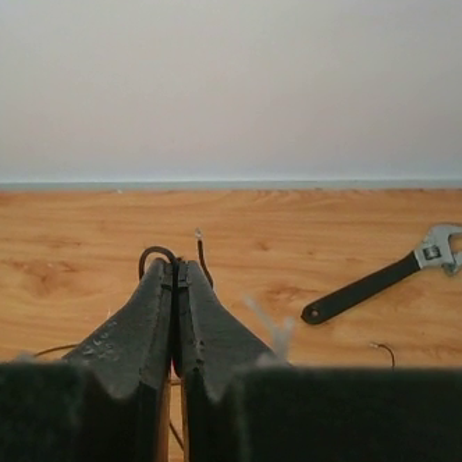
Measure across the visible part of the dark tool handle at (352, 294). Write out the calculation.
Actual size ≈ 13.1 cm
Edges: (302, 320), (417, 262)
Apparent size = sqrt((417 - 302)^2 + (320 - 262)^2) = 129 px
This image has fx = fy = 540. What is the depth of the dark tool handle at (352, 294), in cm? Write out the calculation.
Distance from the camera = focal length * actual size / apparent size = 540 * 13.1 / 129 = 54.8 cm
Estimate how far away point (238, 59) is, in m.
0.581
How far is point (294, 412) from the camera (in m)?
0.032
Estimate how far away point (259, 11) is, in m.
0.531
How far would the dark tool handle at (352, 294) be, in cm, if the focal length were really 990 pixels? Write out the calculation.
Distance from the camera = focal length * actual size / apparent size = 990 * 13.1 / 129 = 100.5 cm
